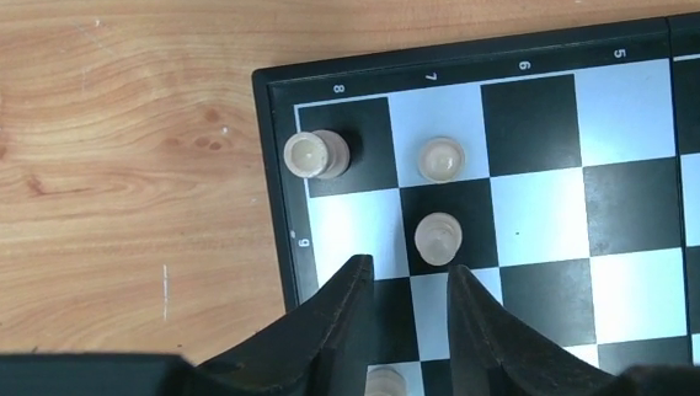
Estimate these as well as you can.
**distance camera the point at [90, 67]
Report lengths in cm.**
21.6 centimeters

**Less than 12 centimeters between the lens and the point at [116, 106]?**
no

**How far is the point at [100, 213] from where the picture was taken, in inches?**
8.7 inches

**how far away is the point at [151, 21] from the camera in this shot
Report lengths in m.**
0.210 meters

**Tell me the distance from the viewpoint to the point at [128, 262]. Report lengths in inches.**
8.7 inches

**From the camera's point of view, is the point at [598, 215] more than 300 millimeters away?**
no

